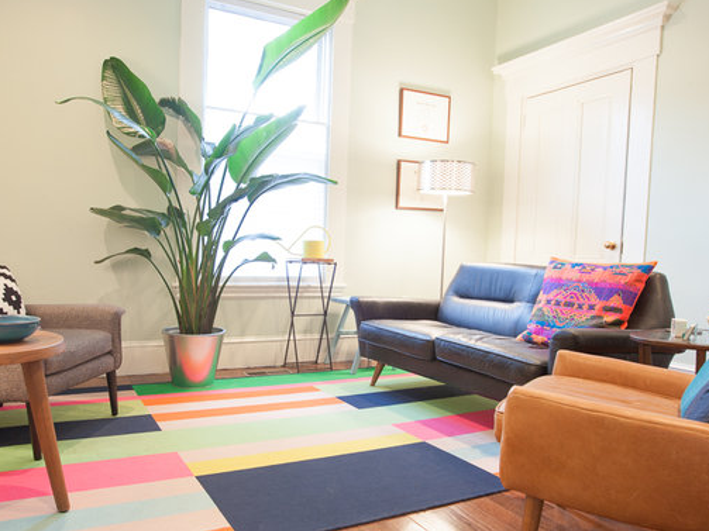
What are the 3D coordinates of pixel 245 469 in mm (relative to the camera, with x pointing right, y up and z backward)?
(-408, -767, -2107)

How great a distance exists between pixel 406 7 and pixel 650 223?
246 centimetres

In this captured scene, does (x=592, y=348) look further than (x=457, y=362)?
No

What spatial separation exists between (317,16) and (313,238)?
156cm

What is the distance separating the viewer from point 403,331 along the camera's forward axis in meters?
3.23

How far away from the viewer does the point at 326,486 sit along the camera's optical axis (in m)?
1.99

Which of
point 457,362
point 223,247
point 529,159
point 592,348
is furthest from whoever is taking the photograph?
point 529,159

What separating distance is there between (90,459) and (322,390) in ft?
5.02

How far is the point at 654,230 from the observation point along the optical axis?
3892 mm

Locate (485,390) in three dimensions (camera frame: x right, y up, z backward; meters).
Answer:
(0.61, -0.59, -2.71)

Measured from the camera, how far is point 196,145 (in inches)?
151

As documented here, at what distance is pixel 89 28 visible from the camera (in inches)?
140

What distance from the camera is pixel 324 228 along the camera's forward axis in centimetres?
419

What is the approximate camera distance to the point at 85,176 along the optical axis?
11.6 feet

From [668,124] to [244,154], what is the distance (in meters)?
2.68

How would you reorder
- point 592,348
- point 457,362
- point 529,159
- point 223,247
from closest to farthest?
point 592,348
point 457,362
point 223,247
point 529,159

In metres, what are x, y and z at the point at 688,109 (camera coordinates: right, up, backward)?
(2.04, 0.95, -3.73)

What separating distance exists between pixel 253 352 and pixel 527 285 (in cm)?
193

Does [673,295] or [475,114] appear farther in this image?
[475,114]

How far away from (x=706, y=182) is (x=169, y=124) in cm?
333

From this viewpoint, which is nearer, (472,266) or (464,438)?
(464,438)

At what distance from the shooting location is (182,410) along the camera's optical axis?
9.39 feet

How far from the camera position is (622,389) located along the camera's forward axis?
6.24 ft
